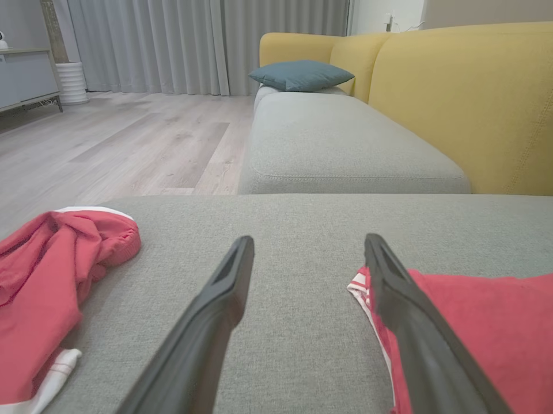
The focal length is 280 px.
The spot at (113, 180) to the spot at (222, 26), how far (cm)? About 271.1 cm, straight-line.
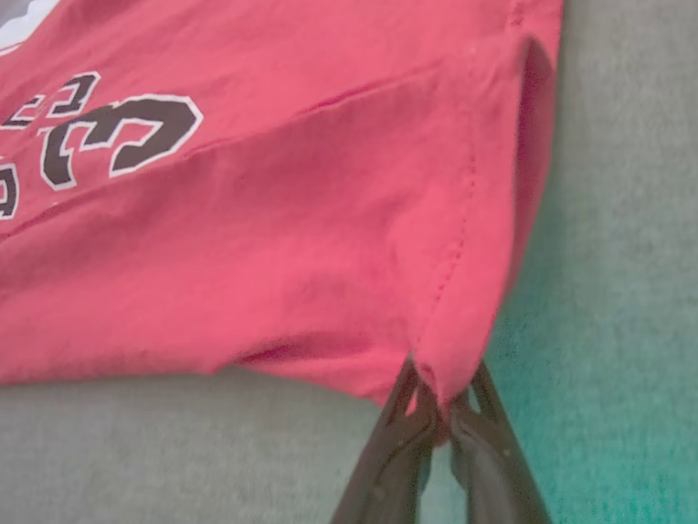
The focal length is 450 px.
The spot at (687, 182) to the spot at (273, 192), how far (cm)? About 12.7 cm, straight-line.
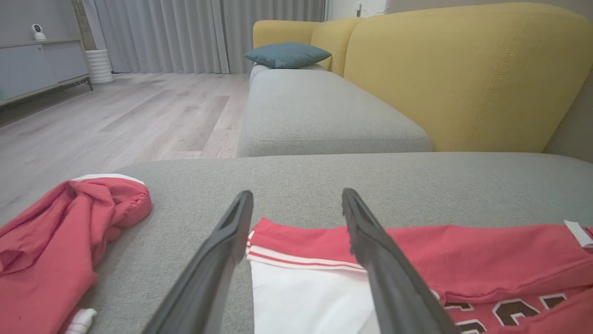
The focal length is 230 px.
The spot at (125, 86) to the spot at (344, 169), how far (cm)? About 306.0 cm, straight-line.
